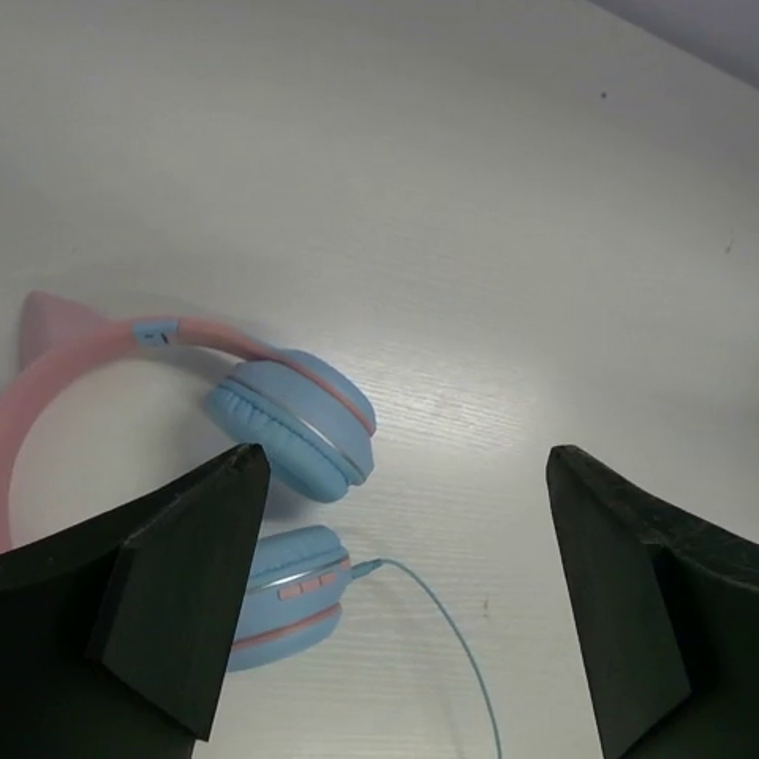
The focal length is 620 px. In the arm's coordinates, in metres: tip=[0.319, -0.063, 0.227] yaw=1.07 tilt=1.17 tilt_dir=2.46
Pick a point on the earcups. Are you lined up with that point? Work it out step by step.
Earcups: at (293, 419)
Where the gripper would land if lowered straight down: (265, 505)
Error right in the picture ≈ 0.000 m
Error up in the picture ≈ 0.035 m
Picture right, in the arm's axes = (cos(yaw), sin(yaw)) = (cos(1.07), sin(1.07)) = (0.480, 0.877)
Picture up, in the arm's axes = (-sin(yaw), cos(yaw)) = (-0.877, 0.480)
Move = error right · picture right + error up · picture up = 0.000 · (0.480, 0.877) + 0.035 · (-0.877, 0.480) = (-0.031, 0.017) m
New position = tip + move = (0.319, -0.063) + (-0.031, 0.017) = (0.288, -0.046) m
Distance to move = √((-0.031)² + 0.017²) = 0.035 m
Lined up (within 0.02 m)? 0.035 ≥ 0.02, so no
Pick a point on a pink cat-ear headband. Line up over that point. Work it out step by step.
Pink cat-ear headband: at (13, 419)
Where the gripper would land if lowered straight down: (265, 505)
Error right in the picture ≈ -0.124 m
Error up in the picture ≈ 0.038 m
Picture right, in the arm's axes = (cos(yaw), sin(yaw)) = (cos(1.07), sin(1.07)) = (0.480, 0.877)
Picture up, in the arm's axes = (-sin(yaw), cos(yaw)) = (-0.877, 0.480)
Move = error right · picture right + error up · picture up = -0.124 · (0.480, 0.877) + 0.038 · (-0.877, 0.480) = (-0.093, -0.091) m
New position = tip + move = (0.319, -0.063) + (-0.093, -0.091) = (0.226, -0.154) m
Distance to move = √((-0.093)² + (-0.091)²) = 0.130 m
Already lined up (within 0.02 m)? 0.130 ≥ 0.02, so no
